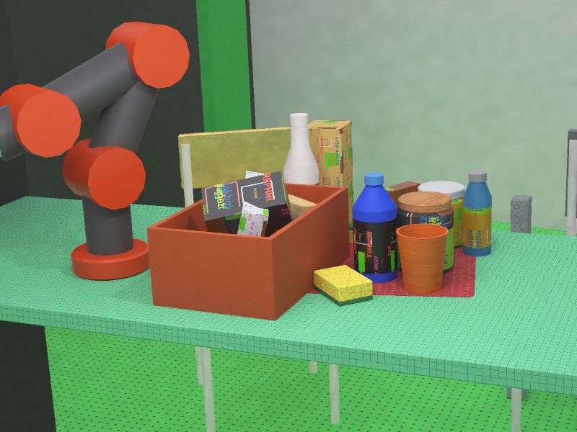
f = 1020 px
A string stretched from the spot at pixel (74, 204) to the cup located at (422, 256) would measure 89 centimeters.
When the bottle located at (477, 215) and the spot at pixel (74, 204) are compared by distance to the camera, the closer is the bottle located at (477, 215).
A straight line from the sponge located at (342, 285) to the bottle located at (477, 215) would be 31 centimeters long.
